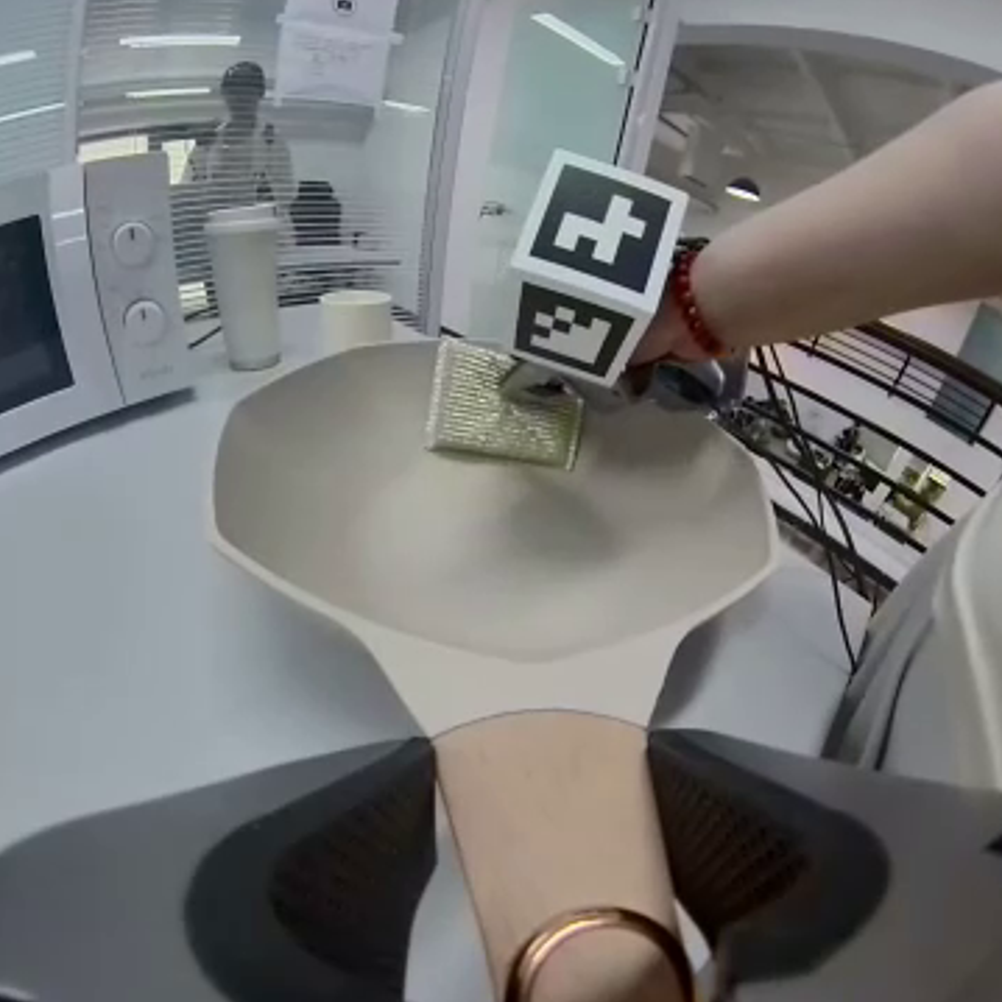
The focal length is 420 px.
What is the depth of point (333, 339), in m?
0.42
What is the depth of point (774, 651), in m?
0.25
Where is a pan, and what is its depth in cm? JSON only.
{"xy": [478, 542], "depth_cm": 28.5}
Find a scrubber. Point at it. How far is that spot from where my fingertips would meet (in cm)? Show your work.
Where the fingertips would meet: pixel (564, 719), depth ≈ 11.0 cm
Scrubber: pixel (501, 406), depth ≈ 34.1 cm
Forward = object depth - fingertip depth = 34.1 - 11.0 = 23.1 cm
Right of the fingertips ≈ -3.7 cm
Down from the fingertips ≈ -15.4 cm
Straight-line distance = sqrt(forward^2 + right^2 + down^2) = sqrt(23.1^2 + (-3.7)^2 + (-15.4)^2) = 28.0 cm
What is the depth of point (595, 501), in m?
0.33
